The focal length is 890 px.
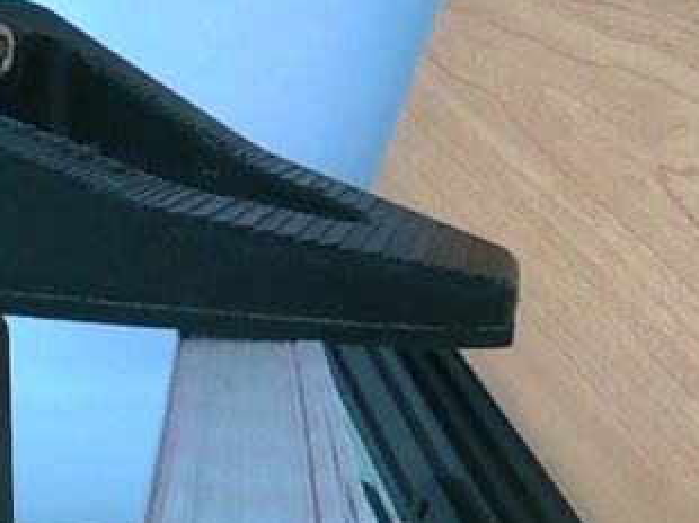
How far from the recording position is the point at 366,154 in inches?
21.70

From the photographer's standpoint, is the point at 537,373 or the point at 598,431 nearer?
the point at 598,431

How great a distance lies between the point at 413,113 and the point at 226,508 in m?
0.43

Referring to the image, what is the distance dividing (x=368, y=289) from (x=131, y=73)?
0.05 meters

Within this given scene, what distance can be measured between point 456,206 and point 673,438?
0.551 feet

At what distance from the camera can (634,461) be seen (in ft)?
1.01

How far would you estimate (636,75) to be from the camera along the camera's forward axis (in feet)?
1.09

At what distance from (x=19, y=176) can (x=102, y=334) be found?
51.2 cm

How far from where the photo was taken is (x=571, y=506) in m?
0.33

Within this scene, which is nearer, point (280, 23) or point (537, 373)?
point (537, 373)

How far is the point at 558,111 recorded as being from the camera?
1.216 feet

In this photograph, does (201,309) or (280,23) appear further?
(280,23)

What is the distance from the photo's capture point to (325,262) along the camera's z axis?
7.6cm

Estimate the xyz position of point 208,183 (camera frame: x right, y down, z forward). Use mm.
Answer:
(-16, -9, 100)

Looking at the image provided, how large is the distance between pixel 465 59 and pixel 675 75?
0.456 feet

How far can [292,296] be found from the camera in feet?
0.25

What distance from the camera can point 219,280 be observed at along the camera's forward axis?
7.3cm

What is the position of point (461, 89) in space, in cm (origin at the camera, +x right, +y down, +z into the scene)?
(5.3, -8.3, 43.9)

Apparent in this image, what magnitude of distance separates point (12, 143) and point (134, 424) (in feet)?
1.84

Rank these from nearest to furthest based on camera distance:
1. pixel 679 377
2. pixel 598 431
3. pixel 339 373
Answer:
pixel 679 377, pixel 598 431, pixel 339 373

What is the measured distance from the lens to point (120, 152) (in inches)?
4.15

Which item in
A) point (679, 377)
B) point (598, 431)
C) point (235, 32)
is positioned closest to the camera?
point (679, 377)

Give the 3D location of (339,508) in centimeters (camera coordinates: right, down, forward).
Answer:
(-0.1, 1.8, 6.4)
